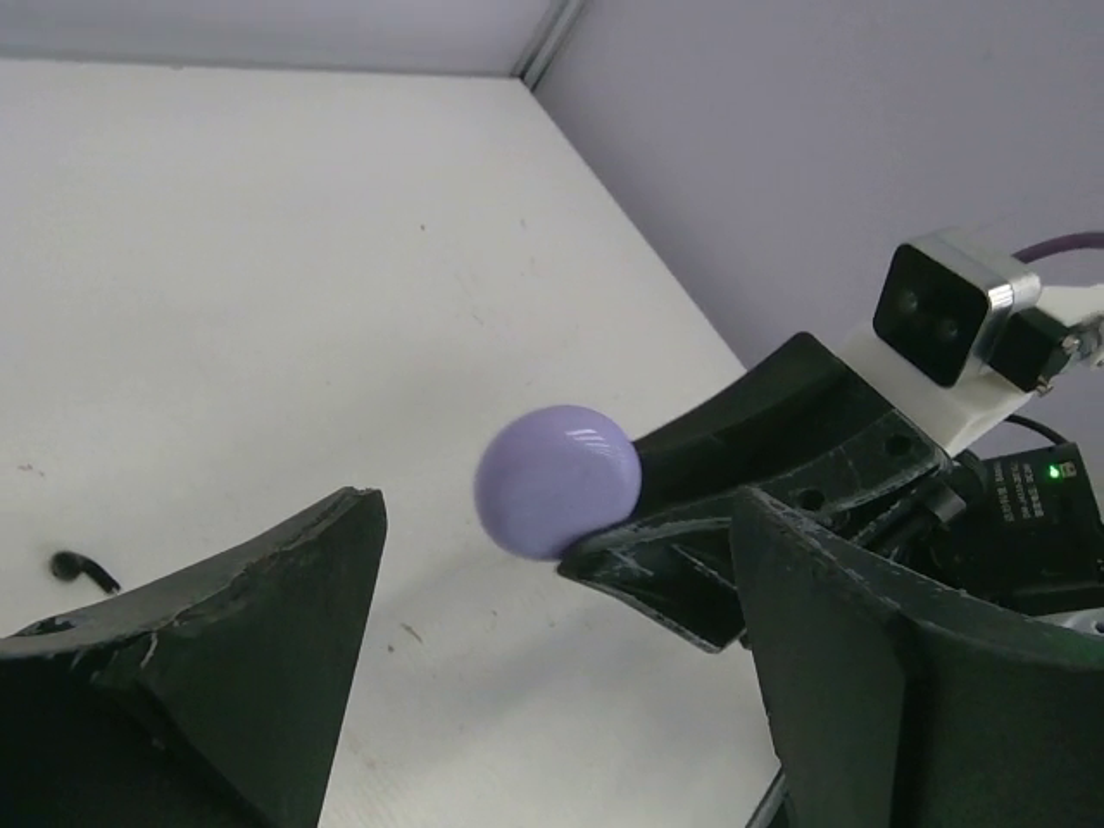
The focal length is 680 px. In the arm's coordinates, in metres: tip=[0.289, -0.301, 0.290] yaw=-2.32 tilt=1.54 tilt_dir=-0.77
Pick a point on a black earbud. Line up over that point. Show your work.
Black earbud: at (75, 566)
Going straight down, the gripper lands at: (273, 740)
Error right in the image ≈ -0.111 m
Error up in the image ≈ 0.061 m
Image right, in the arm's axes = (cos(yaw), sin(yaw)) = (cos(-2.32), sin(-2.32)) = (-0.681, -0.732)
Image up, in the arm's axes = (-sin(yaw), cos(yaw)) = (0.732, -0.681)
Move = error right * image right + error up * image up = -0.111 * (-0.681, -0.732) + 0.061 * (0.732, -0.681) = (0.120, 0.040) m
Target = tip + move = (0.289, -0.301) + (0.120, 0.040) = (0.409, -0.261) m
Length of the move = sqrt(0.120^2 + 0.040^2) = 0.126 m
Lined up to begin with (within 0.02 m)? 0.126 >= 0.02, so no
